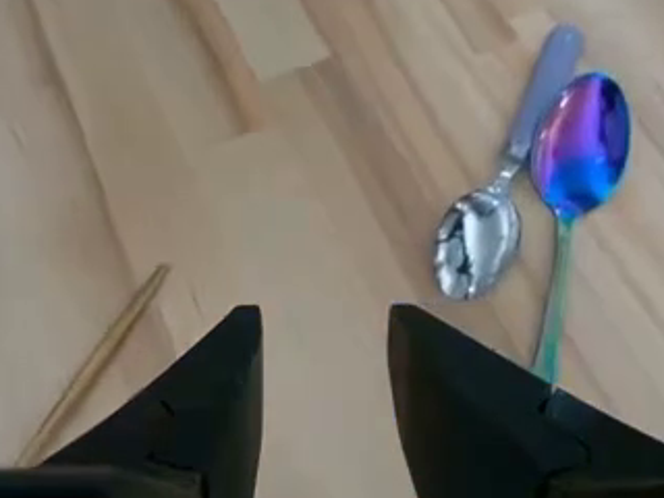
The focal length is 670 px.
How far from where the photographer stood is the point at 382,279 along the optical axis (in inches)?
12.05

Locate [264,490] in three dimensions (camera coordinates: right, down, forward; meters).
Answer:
(-0.027, 0.095, 0.269)

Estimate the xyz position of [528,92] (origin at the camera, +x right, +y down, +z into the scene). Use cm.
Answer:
(9.8, -7.9, 34.4)

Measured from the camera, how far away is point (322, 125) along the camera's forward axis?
33.5 centimetres

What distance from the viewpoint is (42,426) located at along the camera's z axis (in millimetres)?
270

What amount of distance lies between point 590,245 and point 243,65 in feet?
0.627

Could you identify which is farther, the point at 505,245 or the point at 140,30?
the point at 140,30

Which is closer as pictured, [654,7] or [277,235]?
[277,235]

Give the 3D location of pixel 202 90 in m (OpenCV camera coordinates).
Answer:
(-0.067, -0.082, 0.339)

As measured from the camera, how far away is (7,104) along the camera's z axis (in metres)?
0.329

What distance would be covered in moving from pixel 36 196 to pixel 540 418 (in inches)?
11.53

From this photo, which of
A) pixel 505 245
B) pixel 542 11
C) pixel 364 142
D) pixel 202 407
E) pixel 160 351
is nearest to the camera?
pixel 202 407

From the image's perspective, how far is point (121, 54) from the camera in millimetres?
344

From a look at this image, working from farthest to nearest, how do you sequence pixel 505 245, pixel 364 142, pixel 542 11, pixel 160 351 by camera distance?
1. pixel 542 11
2. pixel 364 142
3. pixel 505 245
4. pixel 160 351

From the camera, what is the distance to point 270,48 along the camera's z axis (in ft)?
1.151

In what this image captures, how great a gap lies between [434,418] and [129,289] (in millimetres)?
232

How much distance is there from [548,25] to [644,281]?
0.480 ft

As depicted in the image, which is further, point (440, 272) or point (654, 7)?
point (654, 7)

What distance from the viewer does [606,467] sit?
0.062 m

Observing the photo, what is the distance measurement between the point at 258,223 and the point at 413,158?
8.3 cm

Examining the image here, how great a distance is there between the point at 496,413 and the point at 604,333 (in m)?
0.252

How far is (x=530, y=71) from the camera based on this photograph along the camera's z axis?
35.5cm

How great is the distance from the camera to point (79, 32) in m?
0.349
